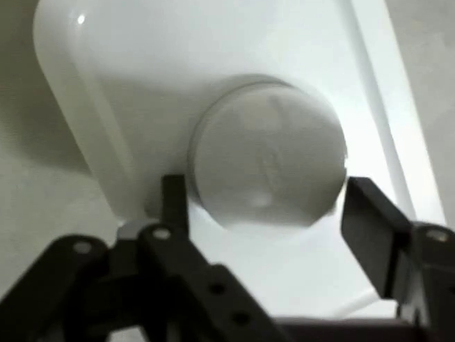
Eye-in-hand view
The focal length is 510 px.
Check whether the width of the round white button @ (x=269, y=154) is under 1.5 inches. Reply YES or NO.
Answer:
NO.
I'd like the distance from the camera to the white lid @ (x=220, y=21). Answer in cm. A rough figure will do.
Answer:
Roughly 16 centimetres from the viewpoint.
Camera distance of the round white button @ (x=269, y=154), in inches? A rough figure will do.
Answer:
Its depth is about 6 inches.
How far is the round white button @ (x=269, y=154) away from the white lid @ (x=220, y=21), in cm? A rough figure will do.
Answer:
About 4 centimetres, straight-line.
